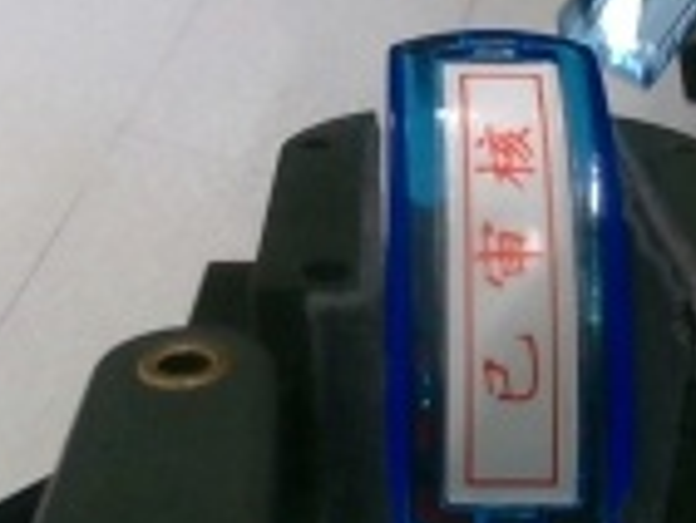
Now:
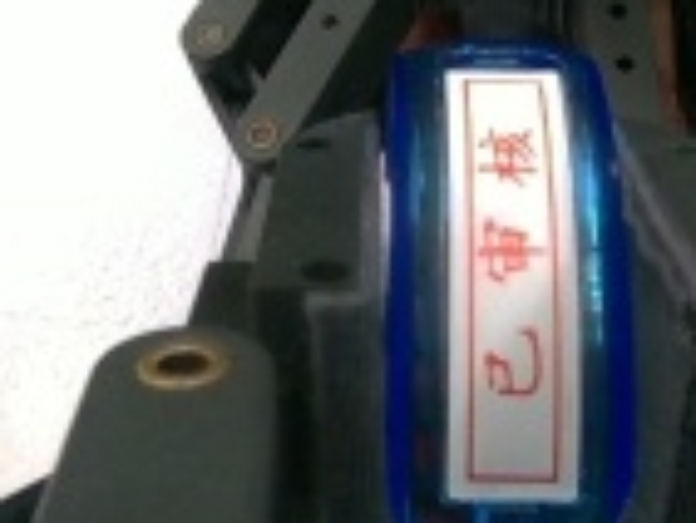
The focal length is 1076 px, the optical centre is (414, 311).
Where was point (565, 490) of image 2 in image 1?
moved
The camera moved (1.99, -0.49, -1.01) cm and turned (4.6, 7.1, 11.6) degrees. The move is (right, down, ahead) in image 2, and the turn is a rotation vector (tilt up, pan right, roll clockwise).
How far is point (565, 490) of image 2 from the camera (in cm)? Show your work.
In image 1: it moved, so can't triangulate
Estimated depth ≈ 9.9 cm
